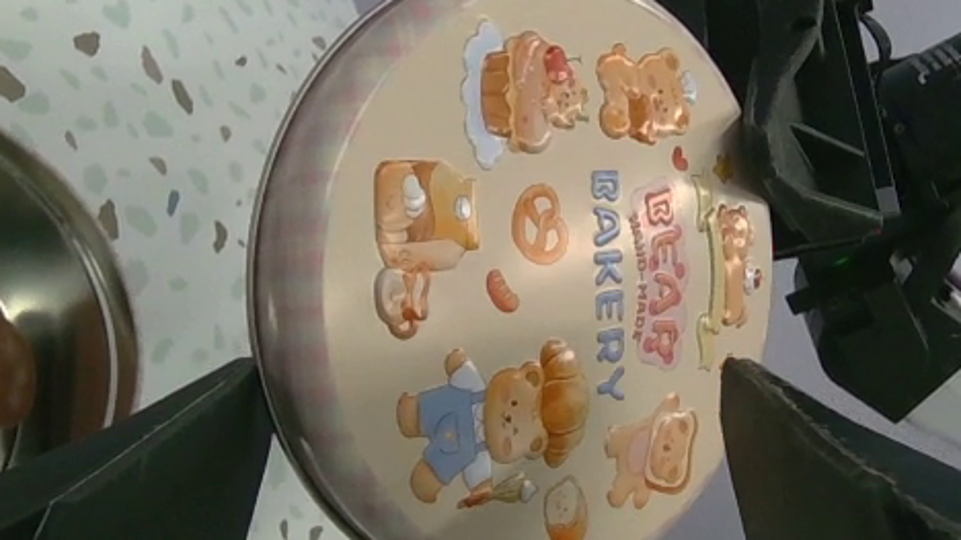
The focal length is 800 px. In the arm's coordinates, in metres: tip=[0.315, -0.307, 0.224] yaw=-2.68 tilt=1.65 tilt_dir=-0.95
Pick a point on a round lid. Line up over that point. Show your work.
Round lid: at (514, 237)
Going straight down, the gripper lands at: (480, 379)
Error right in the picture ≈ -0.013 m, after correcting for the viewing angle (in raw pixels, the point is right of the landing spot)
Error up in the picture ≈ 0.020 m
Picture right, in the arm's axes = (cos(yaw), sin(yaw)) = (cos(-2.68), sin(-2.68)) = (-0.895, -0.445)
Picture up, in the arm's axes = (-sin(yaw), cos(yaw)) = (0.445, -0.895)
Move = error right × picture right + error up × picture up = -0.013 × (-0.895, -0.445) + 0.020 × (0.445, -0.895) = (0.021, -0.012) m
Goal = tip + move = (0.315, -0.307) + (0.021, -0.012) = (0.336, -0.319) m
Length of the move = √(0.021² + (-0.012)²) = 0.024 m
Lined up before the move (within 0.02 m)? 0.024 ≥ 0.02, so no
